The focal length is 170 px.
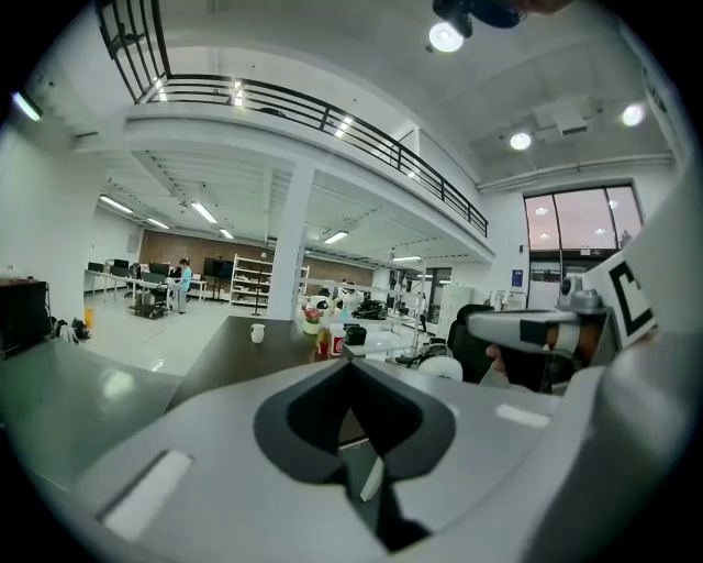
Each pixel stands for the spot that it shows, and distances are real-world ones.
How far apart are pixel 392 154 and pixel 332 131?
1.040 meters

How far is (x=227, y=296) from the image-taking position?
5.208 meters

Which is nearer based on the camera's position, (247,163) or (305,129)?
(305,129)

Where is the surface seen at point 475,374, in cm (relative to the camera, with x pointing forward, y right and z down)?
(86.0, 83.1, 61.4)

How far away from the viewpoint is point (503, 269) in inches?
145.99

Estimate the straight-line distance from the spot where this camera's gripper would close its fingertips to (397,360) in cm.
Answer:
126.8

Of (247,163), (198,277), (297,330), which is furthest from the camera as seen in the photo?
(198,277)

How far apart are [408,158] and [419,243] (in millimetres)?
2439

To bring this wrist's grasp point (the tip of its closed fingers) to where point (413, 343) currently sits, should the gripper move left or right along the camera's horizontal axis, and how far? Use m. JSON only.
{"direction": "right", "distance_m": 1.027}

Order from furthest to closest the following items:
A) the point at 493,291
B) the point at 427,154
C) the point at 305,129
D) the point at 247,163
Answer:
the point at 493,291
the point at 427,154
the point at 247,163
the point at 305,129

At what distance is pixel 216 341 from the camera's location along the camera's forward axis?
70.4 cm

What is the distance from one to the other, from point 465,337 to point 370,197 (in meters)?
1.875

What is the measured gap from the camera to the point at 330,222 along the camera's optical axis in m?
3.796

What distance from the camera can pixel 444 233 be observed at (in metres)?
2.757

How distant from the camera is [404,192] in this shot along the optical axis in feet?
6.984

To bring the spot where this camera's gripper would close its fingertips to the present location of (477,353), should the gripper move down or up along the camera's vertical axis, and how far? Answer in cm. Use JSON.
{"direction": "down", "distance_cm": 43.9}

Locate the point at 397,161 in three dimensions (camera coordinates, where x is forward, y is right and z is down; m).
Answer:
(2.276, 0.767, -1.943)

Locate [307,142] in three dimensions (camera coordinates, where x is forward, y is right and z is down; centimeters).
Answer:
(144.0, -45.2, -149.0)

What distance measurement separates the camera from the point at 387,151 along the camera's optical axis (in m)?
2.329

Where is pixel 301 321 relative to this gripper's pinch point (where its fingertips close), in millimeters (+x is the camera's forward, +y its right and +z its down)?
(1321, -436, 304)

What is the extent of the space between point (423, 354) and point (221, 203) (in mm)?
4560

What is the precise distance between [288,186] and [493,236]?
5616mm

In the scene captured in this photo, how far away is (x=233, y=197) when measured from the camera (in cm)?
272.6

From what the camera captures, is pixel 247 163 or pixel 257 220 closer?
pixel 247 163

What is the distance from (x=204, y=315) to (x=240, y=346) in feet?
14.364

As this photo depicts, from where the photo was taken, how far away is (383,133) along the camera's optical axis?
2.125 meters
